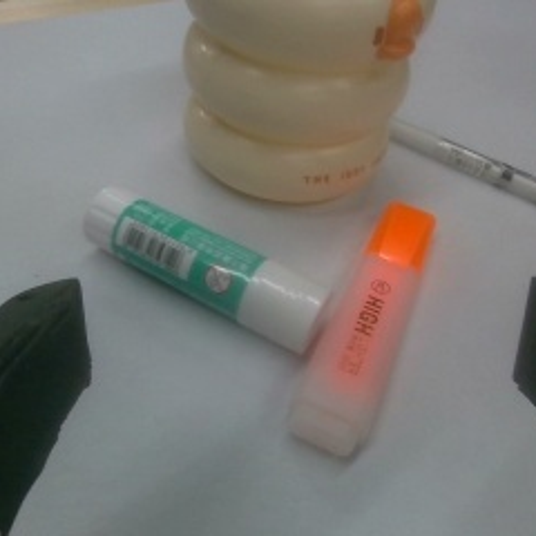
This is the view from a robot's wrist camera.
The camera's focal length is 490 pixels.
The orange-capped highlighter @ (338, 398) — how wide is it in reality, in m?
approx. 0.026 m
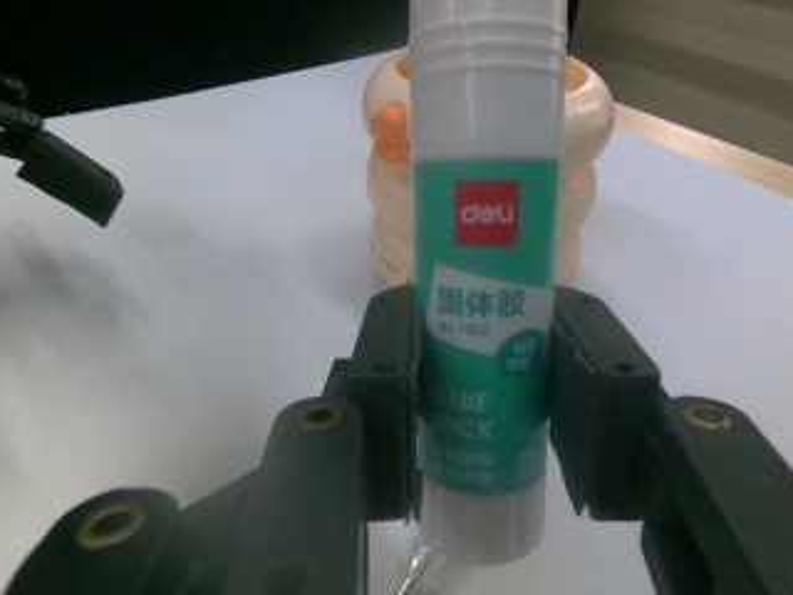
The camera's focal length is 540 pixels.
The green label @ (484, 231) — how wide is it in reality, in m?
approx. 0.020 m
